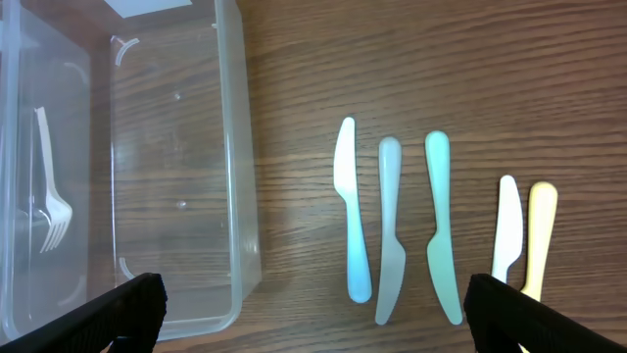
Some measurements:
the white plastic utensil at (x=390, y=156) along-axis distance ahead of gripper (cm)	21
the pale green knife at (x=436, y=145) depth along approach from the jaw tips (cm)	22
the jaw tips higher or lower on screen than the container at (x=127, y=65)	lower
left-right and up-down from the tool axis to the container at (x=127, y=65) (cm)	left 21, up 4
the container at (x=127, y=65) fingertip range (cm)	38
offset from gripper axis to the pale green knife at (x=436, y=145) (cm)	right 12, down 3
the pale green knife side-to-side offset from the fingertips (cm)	right 12
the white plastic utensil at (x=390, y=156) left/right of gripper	right
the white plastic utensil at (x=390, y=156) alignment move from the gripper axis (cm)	right 8, down 4
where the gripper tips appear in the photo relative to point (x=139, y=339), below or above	above
